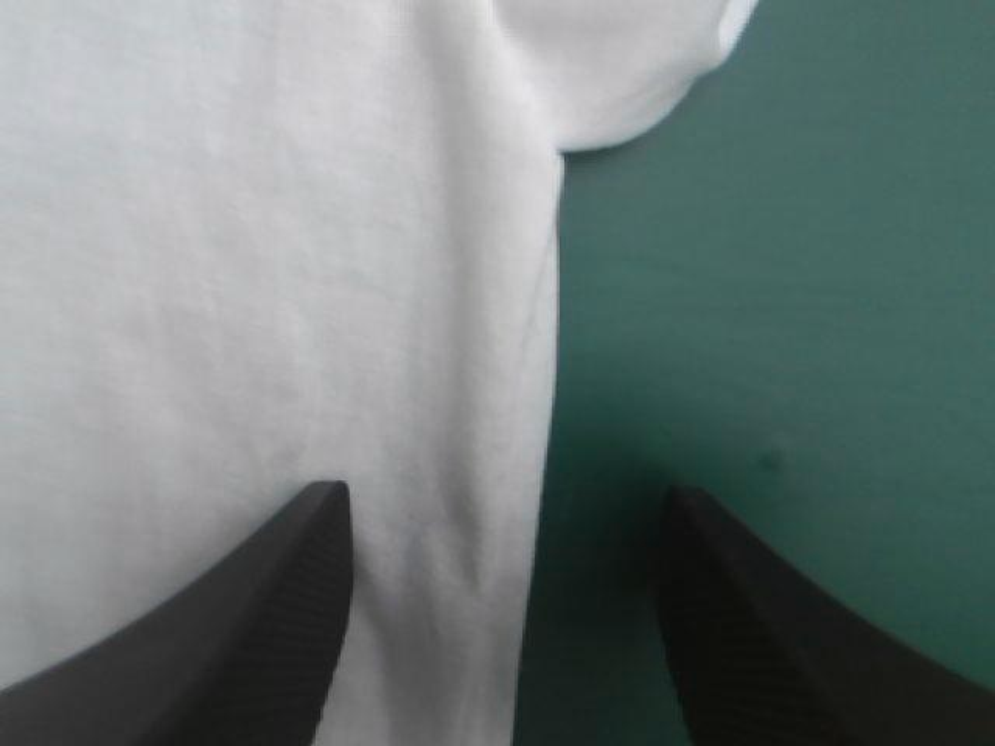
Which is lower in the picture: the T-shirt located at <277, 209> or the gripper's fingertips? The gripper's fingertips.
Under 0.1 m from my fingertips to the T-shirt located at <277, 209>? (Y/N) Y.
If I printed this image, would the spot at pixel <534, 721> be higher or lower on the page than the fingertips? Lower.
